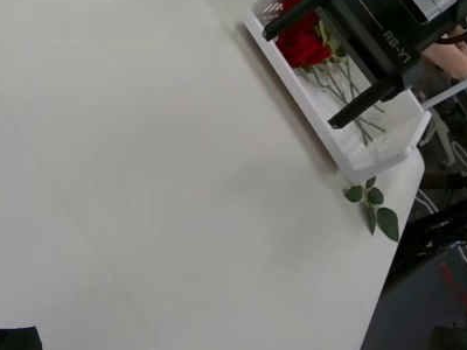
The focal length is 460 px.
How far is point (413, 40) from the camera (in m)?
0.362
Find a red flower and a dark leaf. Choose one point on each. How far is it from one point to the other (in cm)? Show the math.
Red flower: pixel (302, 42), depth ≈ 77.7 cm
Dark leaf: pixel (389, 222), depth ≈ 79.3 cm
Difference in the image plane ≈ 34.5 cm
Depth difference = 79.3 - 77.7 = 1.6 cm
Straight-line distance = √(difference in the image plane² + depth difference²) = √(34.5² + 1.6²) = 34.5 cm
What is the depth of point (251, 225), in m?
0.556
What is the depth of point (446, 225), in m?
1.105
